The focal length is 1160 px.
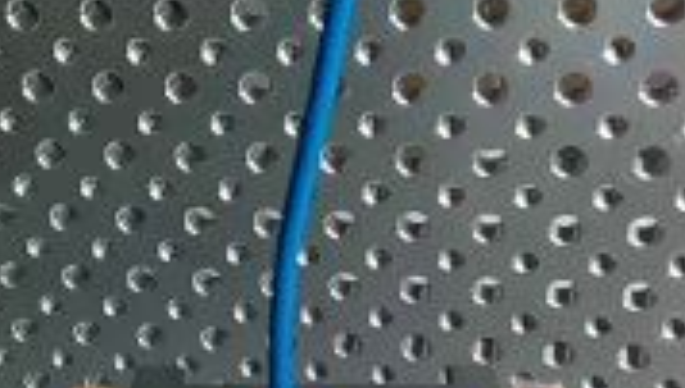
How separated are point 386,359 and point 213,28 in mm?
109

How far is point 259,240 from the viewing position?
1.053 feet

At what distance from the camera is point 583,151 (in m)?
0.294

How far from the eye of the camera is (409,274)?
31.9 cm

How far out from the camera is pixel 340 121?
0.985ft

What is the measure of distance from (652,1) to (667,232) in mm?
61

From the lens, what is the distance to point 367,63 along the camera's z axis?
0.290 meters

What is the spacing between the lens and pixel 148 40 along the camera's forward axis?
297 mm

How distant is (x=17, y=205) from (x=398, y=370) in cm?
11.9

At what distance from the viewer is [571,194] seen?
300 millimetres

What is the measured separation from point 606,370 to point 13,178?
17.4cm

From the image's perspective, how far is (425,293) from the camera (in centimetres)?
32.3

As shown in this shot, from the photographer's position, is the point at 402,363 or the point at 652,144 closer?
the point at 652,144

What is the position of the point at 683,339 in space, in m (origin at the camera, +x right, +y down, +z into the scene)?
(0.092, 0.040, 0.316)

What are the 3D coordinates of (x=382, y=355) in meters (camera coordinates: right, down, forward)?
(0.012, 0.047, 0.334)

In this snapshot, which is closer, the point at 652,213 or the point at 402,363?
the point at 652,213

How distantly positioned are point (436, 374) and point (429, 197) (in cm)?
5.9

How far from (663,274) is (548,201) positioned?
37mm

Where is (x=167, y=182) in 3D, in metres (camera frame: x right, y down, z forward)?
(-0.049, -0.003, 0.321)

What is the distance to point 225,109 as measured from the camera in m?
0.303
